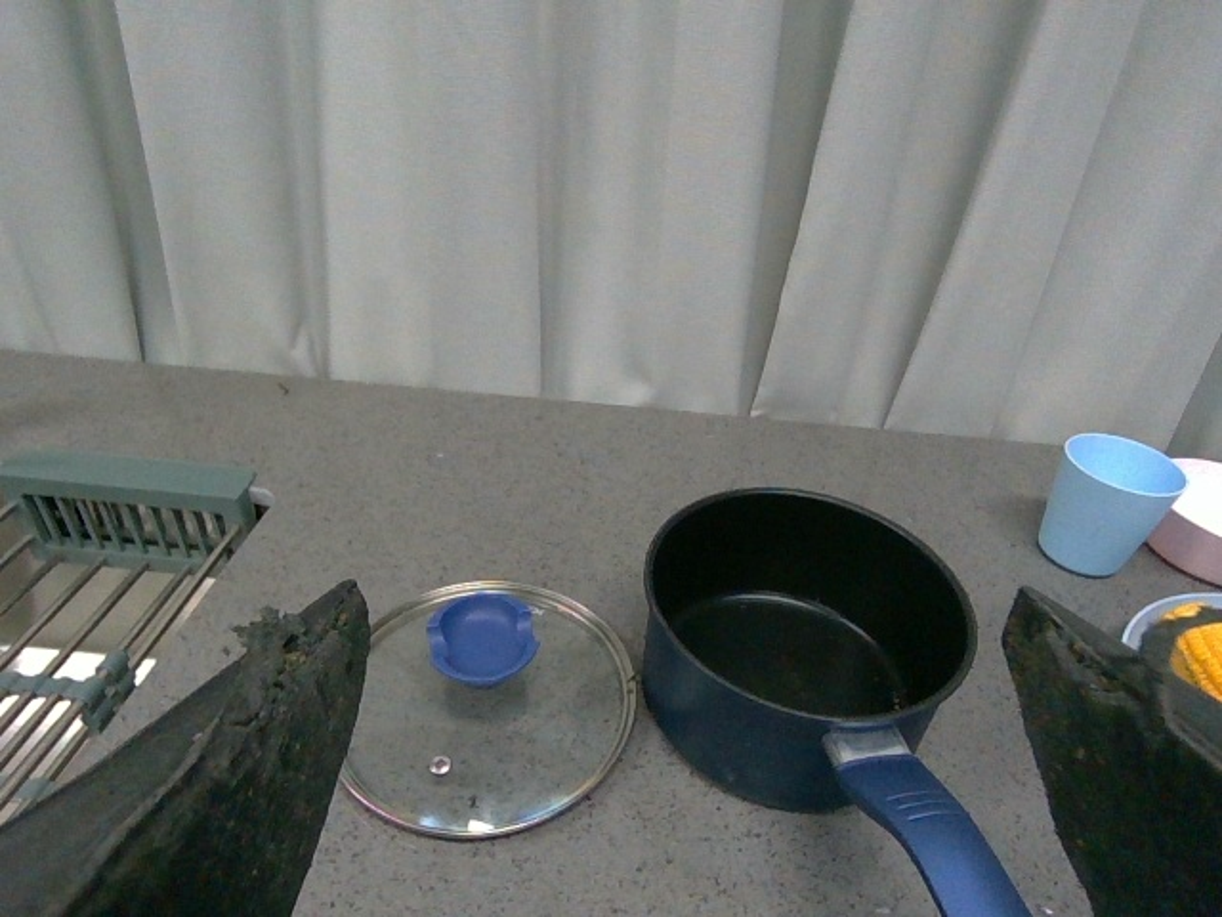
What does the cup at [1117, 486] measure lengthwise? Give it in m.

0.103 m

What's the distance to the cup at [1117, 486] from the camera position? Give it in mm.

505 mm

